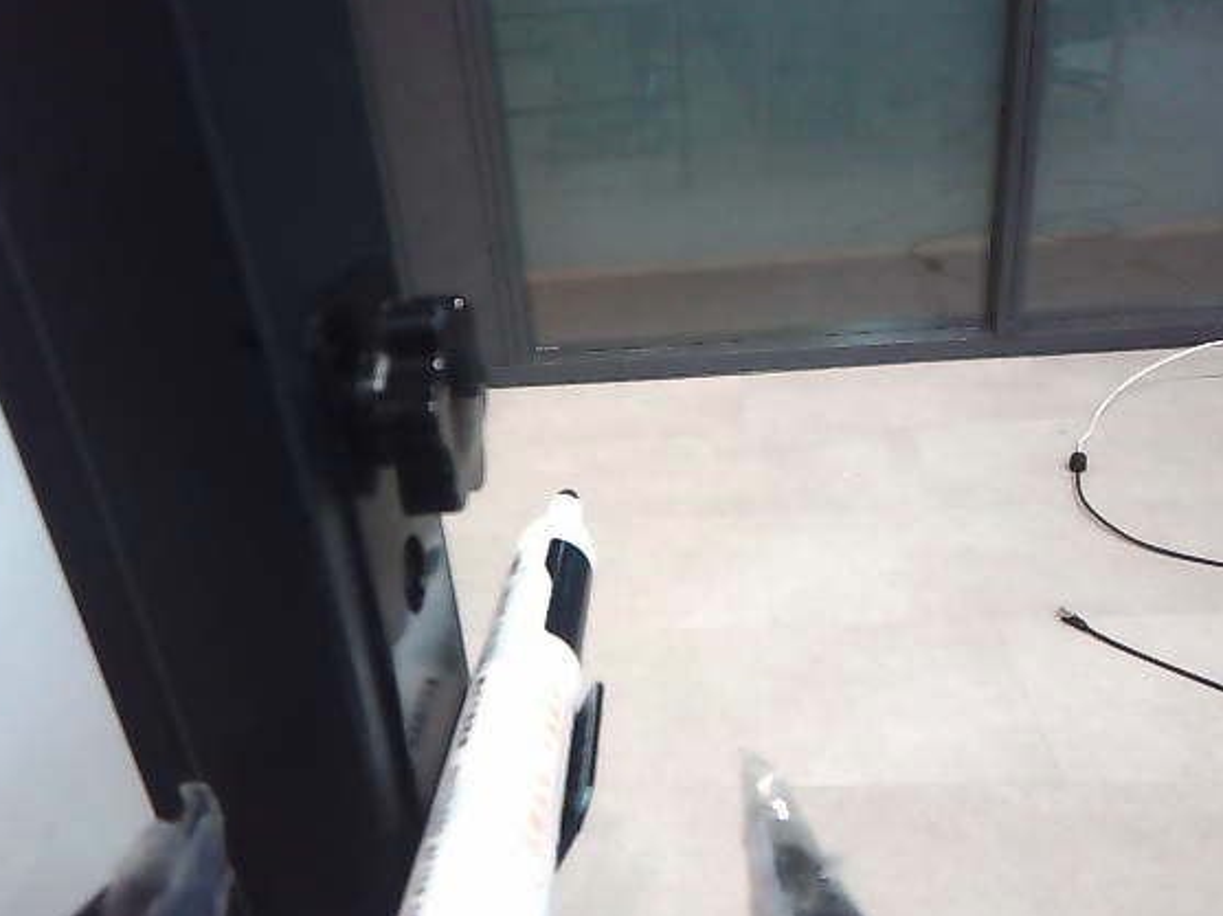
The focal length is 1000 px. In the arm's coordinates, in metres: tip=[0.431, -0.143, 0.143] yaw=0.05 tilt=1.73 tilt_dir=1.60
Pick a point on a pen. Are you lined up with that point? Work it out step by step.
Pen: pixel (510, 754)
Spot straight below the gripper: (492, 888)
Offset right in the picture ~ 0.001 m
Offset up in the picture ~ 0.019 m
Picture right, in the arm's axes = (cos(yaw), sin(yaw)) = (cos(0.05), sin(0.05)) = (0.999, 0.050)
Picture up, in the arm's axes = (-sin(yaw), cos(yaw)) = (-0.050, 0.999)
Move = offset right * picture right + offset up * picture up = 0.001 * (0.999, 0.050) + 0.019 * (-0.050, 0.999) = (0.000, 0.019) m
Target = tip + move = (0.431, -0.143) + (0.000, 0.019) = (0.431, -0.124) m
Length of the move = sqrt(0.000**2 + 0.019**2) = 0.019 m
Lined up (within 0.02 m)? 0.019 < 0.02, so yes
